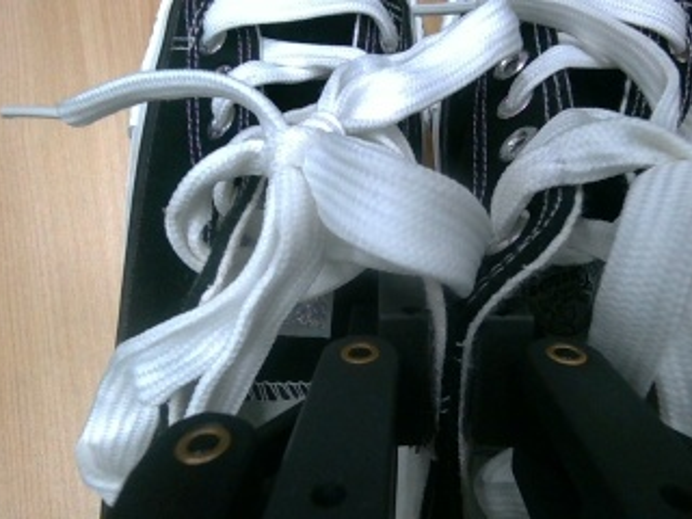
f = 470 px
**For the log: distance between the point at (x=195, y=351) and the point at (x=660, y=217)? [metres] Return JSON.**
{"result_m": 0.086}

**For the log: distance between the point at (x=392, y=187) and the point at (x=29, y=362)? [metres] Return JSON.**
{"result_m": 0.212}

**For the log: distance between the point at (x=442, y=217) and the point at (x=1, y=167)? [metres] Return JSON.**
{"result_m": 0.250}

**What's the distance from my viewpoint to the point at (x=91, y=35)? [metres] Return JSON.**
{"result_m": 0.268}

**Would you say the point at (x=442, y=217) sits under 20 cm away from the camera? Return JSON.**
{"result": true}

